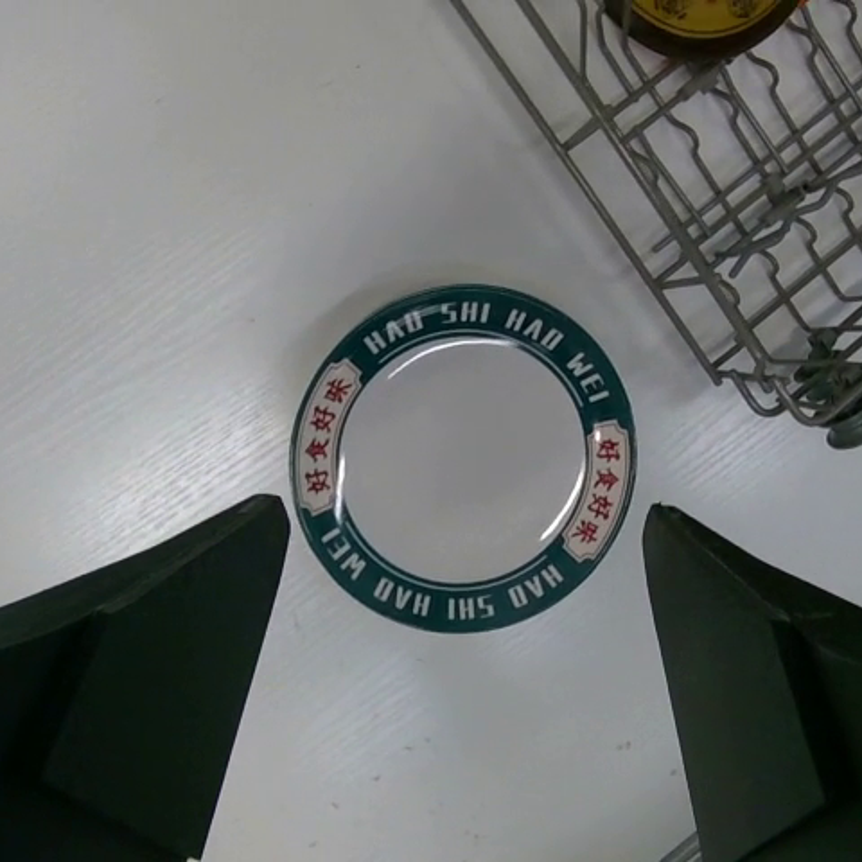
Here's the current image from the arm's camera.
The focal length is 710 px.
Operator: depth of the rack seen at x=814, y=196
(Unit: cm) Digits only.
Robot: 40.0
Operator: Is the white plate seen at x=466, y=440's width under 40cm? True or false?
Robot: True.
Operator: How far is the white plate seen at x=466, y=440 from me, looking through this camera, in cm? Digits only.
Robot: 37.3
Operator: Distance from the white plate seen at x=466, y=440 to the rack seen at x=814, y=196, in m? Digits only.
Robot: 0.244
